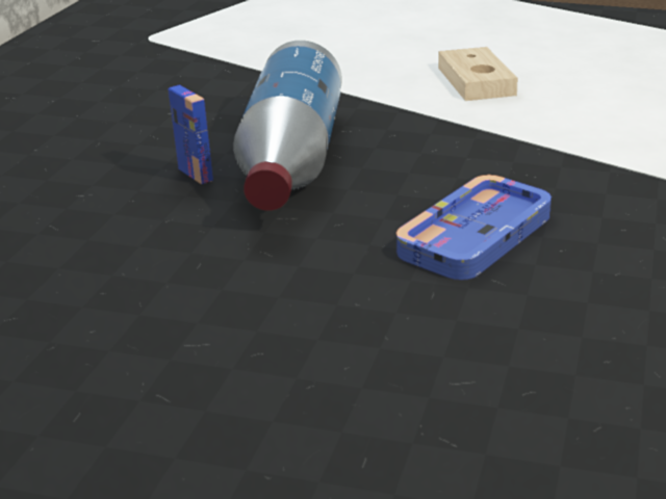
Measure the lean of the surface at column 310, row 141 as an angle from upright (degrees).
About 24°.
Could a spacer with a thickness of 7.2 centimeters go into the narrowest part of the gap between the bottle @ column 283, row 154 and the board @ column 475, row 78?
Yes.
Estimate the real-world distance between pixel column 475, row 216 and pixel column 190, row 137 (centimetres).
About 21.4 centimeters.
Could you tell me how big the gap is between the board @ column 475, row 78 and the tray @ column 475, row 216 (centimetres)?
About 17.1 centimeters.
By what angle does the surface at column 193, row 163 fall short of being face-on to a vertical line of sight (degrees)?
About 90°.
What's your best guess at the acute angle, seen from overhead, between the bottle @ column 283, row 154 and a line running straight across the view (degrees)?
About 85°.
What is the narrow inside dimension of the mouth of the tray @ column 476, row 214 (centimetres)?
About 4.7 centimeters.
